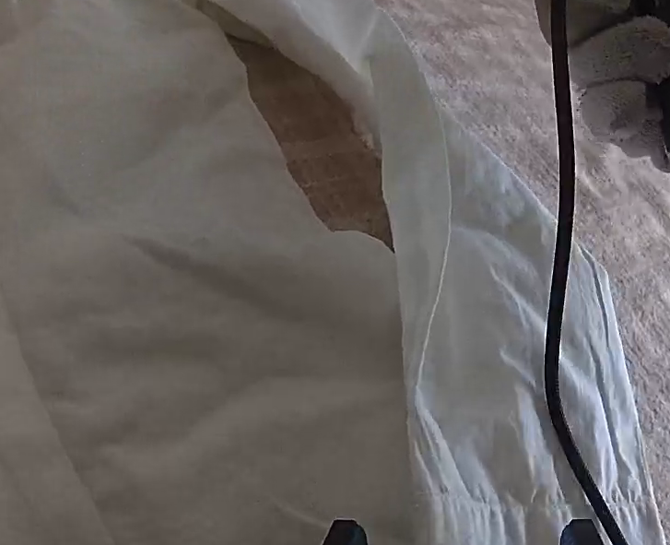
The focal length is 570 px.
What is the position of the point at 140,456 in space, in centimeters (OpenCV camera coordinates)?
(-4.6, 3.9, 12.1)

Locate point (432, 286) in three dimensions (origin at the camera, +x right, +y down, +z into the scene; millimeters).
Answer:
(26, 4, 153)

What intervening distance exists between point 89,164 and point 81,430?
0.08 metres

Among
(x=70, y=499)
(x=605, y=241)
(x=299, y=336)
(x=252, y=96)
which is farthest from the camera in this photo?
(x=605, y=241)

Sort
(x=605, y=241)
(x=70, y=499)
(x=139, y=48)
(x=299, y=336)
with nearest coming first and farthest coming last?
1. (x=70, y=499)
2. (x=299, y=336)
3. (x=139, y=48)
4. (x=605, y=241)

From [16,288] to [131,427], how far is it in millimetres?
46

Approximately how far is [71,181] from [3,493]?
87 mm

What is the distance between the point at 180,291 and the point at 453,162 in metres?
0.10

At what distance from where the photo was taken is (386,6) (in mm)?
331

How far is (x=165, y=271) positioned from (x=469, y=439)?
3.67 inches

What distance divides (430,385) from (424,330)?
0.050 ft

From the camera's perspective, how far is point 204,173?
0.599ft

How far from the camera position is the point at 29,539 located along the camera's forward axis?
0.10 metres

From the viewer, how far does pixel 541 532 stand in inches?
5.10

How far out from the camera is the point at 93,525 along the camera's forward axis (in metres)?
0.10

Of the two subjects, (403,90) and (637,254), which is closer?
(403,90)

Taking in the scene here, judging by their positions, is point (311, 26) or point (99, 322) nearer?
point (99, 322)

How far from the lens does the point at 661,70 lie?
0.15 m

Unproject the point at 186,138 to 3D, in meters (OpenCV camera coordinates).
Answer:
(-0.053, -0.047, 0.190)

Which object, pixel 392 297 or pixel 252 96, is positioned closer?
pixel 392 297

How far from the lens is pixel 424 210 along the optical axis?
0.17 metres

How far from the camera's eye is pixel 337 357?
6.21 inches

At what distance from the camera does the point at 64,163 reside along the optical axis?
0.15 meters
